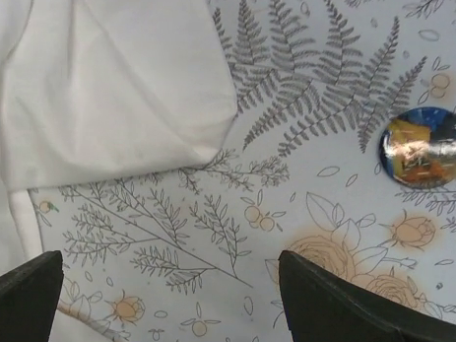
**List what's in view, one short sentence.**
A white cloth, a shiny round blue and orange object, and two dark gripper fingers over a surface printed with ferns and flowers.

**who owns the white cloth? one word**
Unknown

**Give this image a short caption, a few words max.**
Gripper over botanical-print fabric

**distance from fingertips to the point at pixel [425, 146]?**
Measured at the fingertips, my distance to the point at pixel [425, 146] is 6.2 in.

